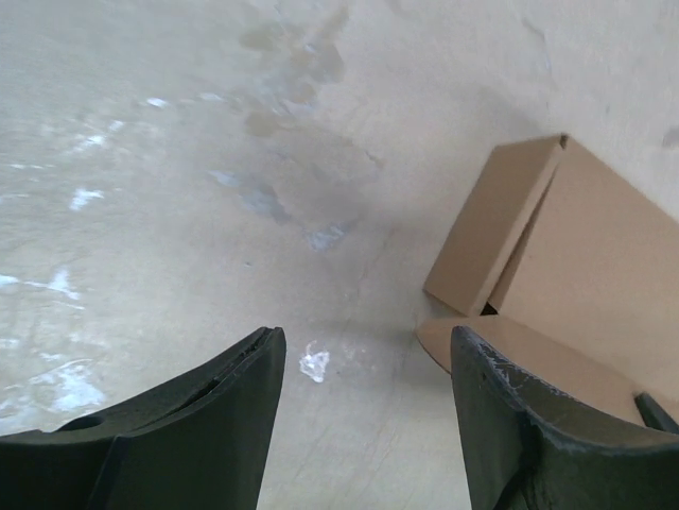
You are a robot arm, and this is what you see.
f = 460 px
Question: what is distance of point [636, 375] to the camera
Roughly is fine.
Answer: 0.23 m.

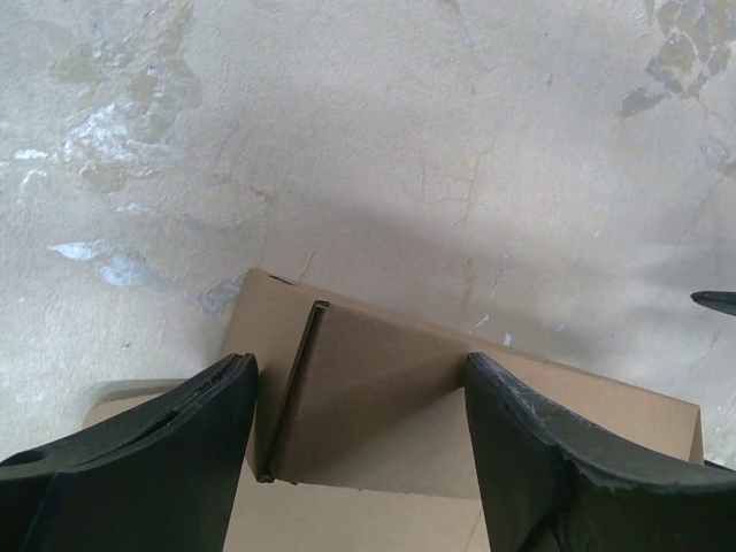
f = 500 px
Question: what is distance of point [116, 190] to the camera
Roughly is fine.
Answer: 0.19 m.

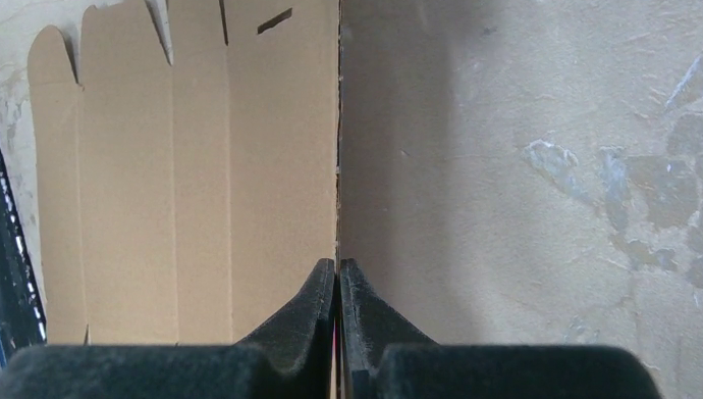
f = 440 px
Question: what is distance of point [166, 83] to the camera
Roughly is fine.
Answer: 0.26 m.

